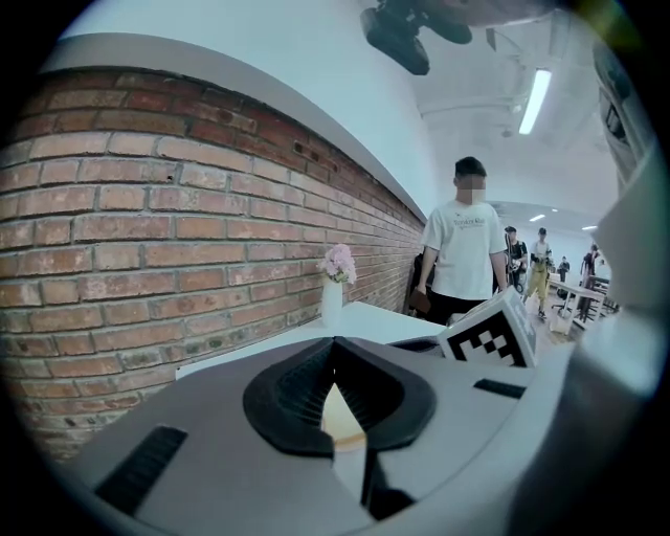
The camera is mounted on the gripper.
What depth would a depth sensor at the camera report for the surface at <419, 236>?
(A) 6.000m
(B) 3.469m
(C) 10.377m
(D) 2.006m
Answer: (D) 2.006m
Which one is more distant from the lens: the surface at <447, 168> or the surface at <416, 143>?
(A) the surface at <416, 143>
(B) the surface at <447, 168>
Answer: (B) the surface at <447, 168>
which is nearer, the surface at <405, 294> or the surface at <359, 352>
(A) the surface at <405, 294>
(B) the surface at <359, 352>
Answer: (B) the surface at <359, 352>
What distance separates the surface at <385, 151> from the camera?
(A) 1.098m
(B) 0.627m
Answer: (B) 0.627m
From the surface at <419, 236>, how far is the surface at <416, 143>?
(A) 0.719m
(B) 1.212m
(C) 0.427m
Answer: (B) 1.212m
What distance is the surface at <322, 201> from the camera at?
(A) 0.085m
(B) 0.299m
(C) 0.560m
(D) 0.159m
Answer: (C) 0.560m
